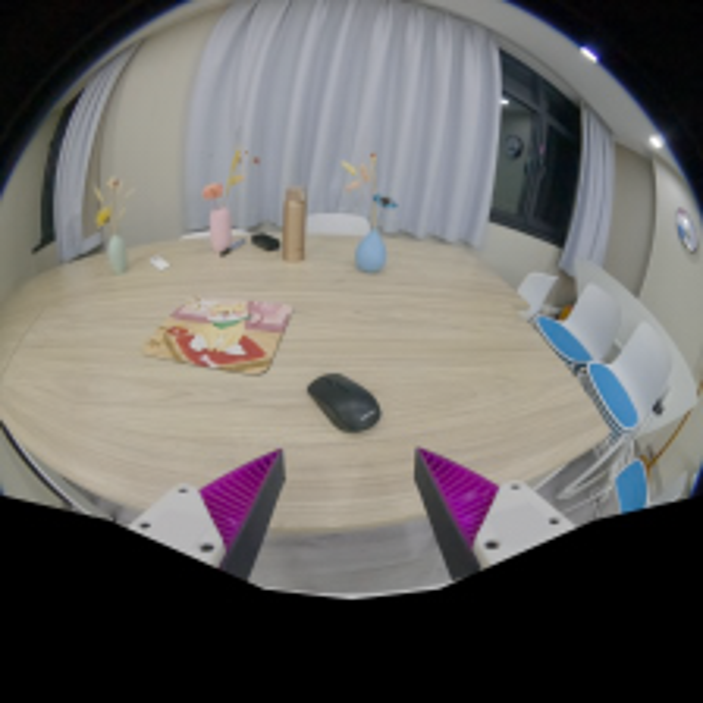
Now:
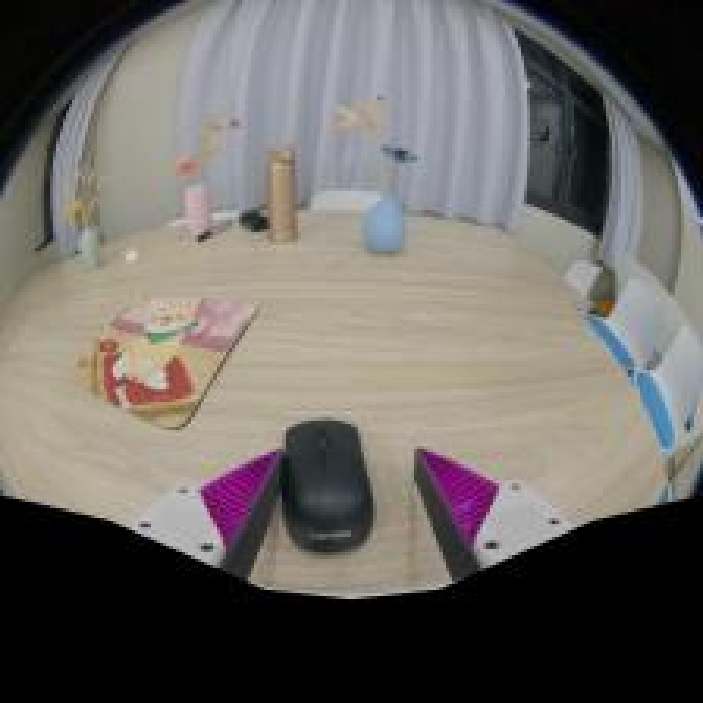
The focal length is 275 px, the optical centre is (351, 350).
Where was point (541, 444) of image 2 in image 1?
[473, 383]
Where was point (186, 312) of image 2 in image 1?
[239, 309]
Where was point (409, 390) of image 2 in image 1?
[392, 353]
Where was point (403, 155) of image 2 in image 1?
[387, 203]
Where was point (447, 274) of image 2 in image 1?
[414, 287]
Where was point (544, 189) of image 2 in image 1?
[510, 207]
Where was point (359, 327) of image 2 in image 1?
[359, 320]
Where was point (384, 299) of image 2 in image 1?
[373, 304]
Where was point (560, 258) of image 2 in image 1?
[522, 269]
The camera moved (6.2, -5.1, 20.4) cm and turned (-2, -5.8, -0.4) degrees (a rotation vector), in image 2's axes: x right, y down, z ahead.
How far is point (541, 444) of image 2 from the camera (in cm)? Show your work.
In image 1: (473, 383)
Lens distortion: too large to triangulate
Estimated depth ≈ 21.6 cm
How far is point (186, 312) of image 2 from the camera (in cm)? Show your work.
In image 1: (239, 309)
Lens distortion: too large to triangulate
Estimated depth ≈ 33.8 cm
